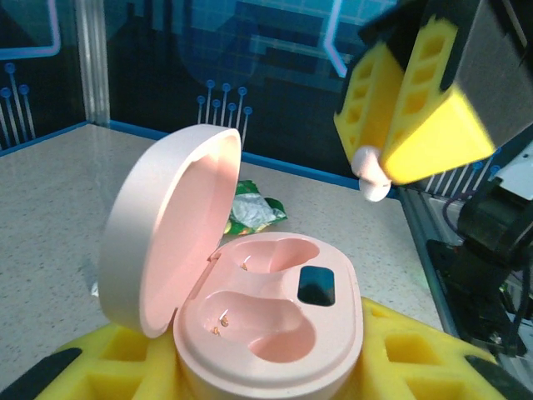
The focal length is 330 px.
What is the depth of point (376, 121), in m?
0.152
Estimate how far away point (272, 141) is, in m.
0.740
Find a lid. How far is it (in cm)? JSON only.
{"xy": [163, 274], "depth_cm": 7.0}
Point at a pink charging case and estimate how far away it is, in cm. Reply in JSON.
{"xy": [263, 312], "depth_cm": 7.1}
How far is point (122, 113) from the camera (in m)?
0.787
